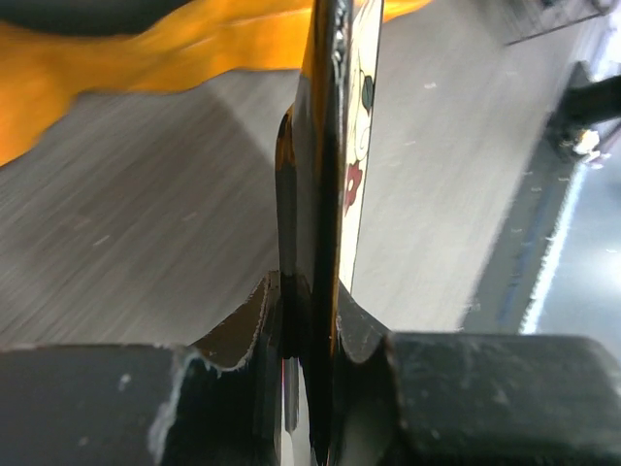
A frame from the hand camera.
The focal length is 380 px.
> how much deeper in the frame is the point at (533, 50) than the point at (414, 147)
Use cm. Roughly is fine. Format: JSON
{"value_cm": 16}
> Farther one, the point at (16, 260) or the point at (473, 98)? Format: JSON
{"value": "point at (473, 98)"}
> Verify: the point at (538, 357) has smaller depth from the camera than the point at (37, 149). Format: JSON
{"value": true}
> Between the point at (16, 260) and the point at (533, 50), how far is it in cm? Roughly is fine. Format: JSON
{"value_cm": 67}
> Find the distance between the point at (110, 219) and the camera. Use cm. Roughly is fine. Format: JSON
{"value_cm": 23}
> Judging from the image, how far is the point at (473, 98) from the point at (37, 149) in cm? Roughly is fine. Format: JSON
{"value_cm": 45}
